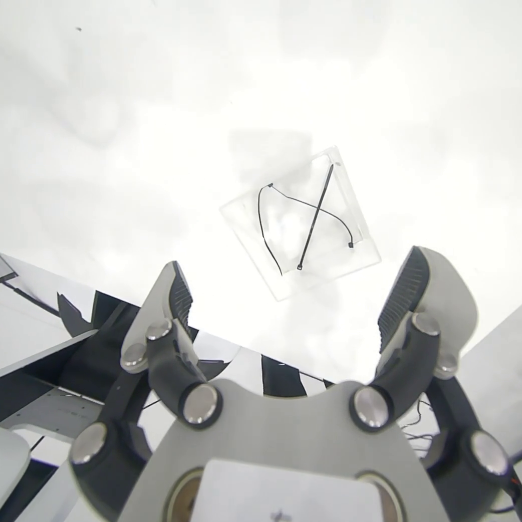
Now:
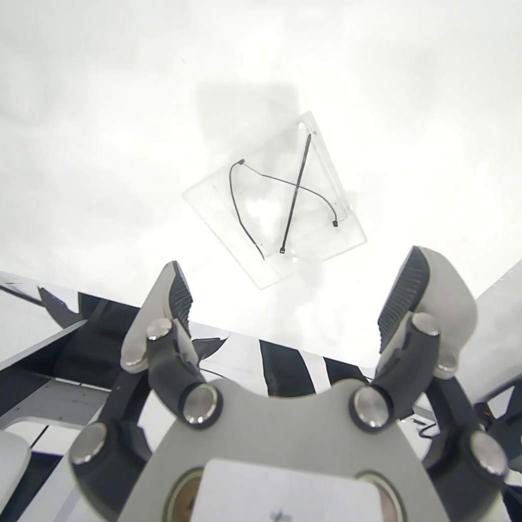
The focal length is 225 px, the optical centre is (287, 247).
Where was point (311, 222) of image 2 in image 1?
[328, 242]
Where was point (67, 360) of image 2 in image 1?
[73, 370]
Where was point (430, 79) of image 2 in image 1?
[439, 125]
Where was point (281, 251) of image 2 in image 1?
[299, 267]
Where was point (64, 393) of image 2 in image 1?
[64, 404]
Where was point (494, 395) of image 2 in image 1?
[521, 458]
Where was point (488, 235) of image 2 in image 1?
[500, 266]
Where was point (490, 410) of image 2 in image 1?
[518, 476]
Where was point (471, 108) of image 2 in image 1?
[477, 149]
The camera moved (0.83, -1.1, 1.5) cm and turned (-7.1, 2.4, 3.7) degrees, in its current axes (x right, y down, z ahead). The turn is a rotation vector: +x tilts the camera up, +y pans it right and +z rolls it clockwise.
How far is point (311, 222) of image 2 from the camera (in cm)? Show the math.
Match in image 1: (328, 242)
Lens distortion: small
With the camera's turn undone = (328, 242) rotated by (7.1, -2.4, -3.7) degrees = (317, 212)
Parallax in y = 212 - 222 = -10 px
Pixels from centre = 212 - 247 = -35 px
Depth = (focal length * move down - pixels from centre * move ahead) / parallax = (225 * (-1.1) - (-35) * 1.5) / (-10) = (-247.5 - (-52.5)) / (-10) = -195 / (-10) = 19.5 cm
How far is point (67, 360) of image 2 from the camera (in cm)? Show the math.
Match in image 1: (73, 370)
Lens distortion: small
With the camera's turn undone = (73, 370) rotated by (7.1, -2.4, -3.7) degrees = (76, 353)
Parallax in x = 76 - 67 = 9 px, too small to triangulate
Estimated depth: about 54.4 cm
